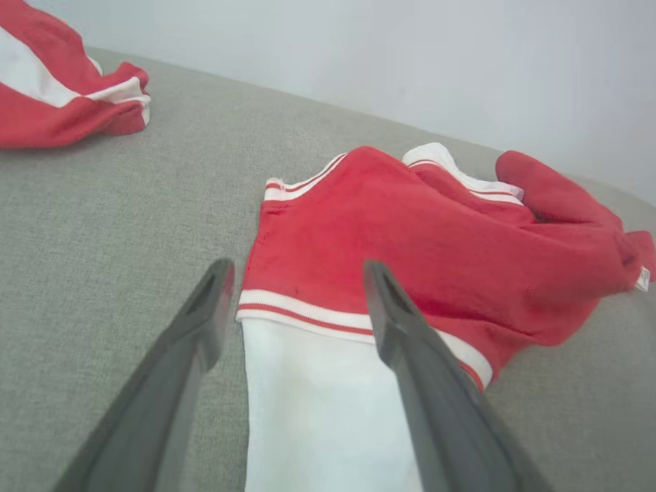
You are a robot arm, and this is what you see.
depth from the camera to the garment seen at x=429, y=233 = 0.189 m
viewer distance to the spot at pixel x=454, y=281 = 0.185 m
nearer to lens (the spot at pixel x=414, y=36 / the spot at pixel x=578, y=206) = the spot at pixel x=578, y=206
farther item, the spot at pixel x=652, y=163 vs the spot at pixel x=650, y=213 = the spot at pixel x=652, y=163
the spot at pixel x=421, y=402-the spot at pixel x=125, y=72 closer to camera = the spot at pixel x=421, y=402
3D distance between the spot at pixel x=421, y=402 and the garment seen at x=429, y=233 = 0.132 m
